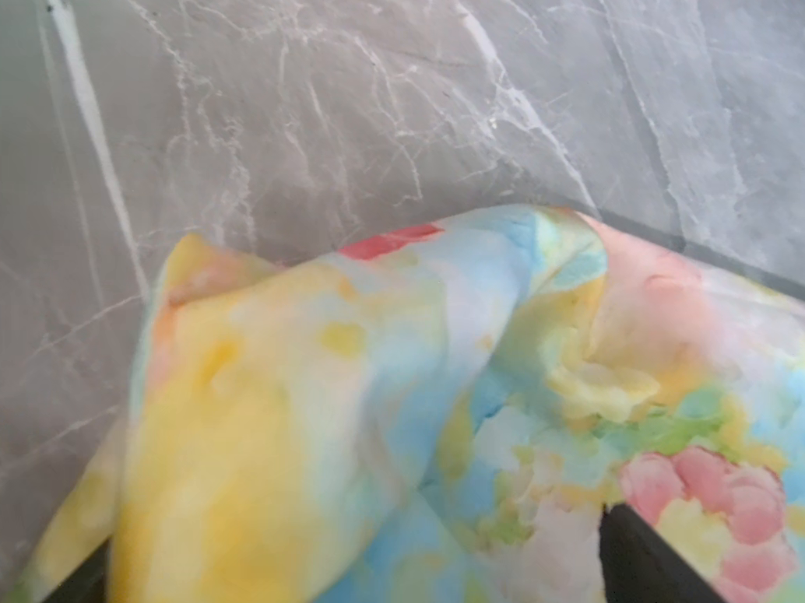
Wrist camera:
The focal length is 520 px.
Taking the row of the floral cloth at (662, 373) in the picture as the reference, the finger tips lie below it.
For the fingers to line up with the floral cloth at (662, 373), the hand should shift 7cm to the right.
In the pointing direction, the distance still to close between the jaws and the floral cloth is 5cm.
